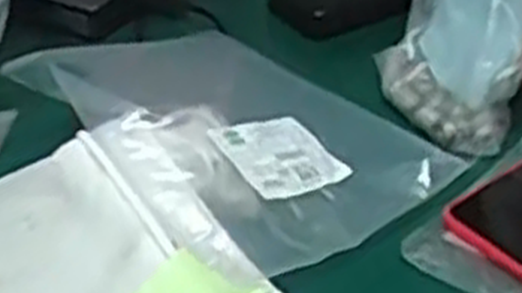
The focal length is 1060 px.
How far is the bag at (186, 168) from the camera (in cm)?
65.5
